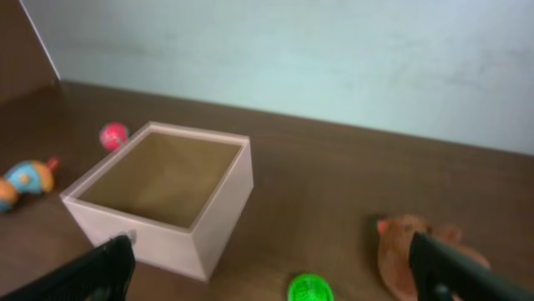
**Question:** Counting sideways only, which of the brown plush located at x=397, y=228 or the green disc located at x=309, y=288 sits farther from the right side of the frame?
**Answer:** the green disc

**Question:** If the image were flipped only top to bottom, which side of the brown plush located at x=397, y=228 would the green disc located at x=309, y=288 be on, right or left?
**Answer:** left

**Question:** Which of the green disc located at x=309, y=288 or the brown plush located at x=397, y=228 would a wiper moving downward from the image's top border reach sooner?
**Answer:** the brown plush

